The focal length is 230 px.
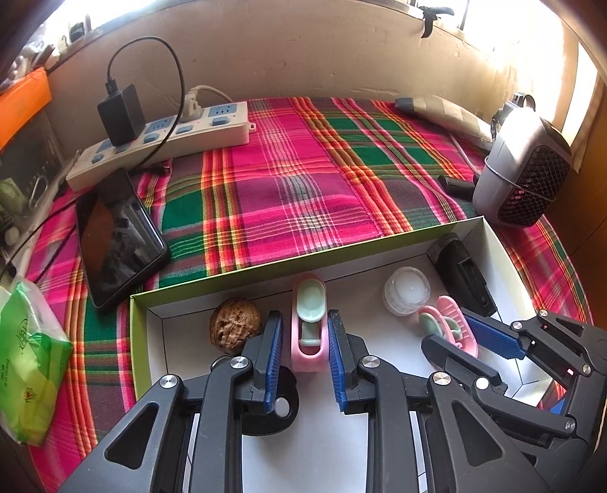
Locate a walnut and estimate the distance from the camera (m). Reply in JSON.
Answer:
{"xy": [235, 328], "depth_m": 0.103}

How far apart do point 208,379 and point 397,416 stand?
62 mm

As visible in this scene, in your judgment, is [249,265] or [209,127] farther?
[209,127]

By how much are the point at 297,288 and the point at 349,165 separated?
0.499ft

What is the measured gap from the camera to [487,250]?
0.143 metres

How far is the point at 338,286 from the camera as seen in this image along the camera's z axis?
0.463 feet

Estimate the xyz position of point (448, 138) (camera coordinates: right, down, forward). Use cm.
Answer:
(23.8, -19.6, 29.2)

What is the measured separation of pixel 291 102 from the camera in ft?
0.963

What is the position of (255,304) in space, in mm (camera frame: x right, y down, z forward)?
(-25, 25, 119)

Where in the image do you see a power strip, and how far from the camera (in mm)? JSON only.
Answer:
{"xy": [199, 140], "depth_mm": 203}

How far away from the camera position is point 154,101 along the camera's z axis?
0.258 metres

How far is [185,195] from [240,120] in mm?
100

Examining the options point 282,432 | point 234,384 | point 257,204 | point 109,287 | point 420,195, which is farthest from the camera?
point 420,195

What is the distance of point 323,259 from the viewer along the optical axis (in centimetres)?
11.8

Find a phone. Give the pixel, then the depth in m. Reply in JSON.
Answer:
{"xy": [118, 235], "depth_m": 0.143}

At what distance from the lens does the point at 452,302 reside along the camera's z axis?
0.123 meters

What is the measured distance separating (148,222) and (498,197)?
30.2 centimetres

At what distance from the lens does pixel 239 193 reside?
17.9cm

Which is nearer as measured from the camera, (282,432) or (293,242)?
(282,432)

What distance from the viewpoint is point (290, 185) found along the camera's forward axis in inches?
7.41
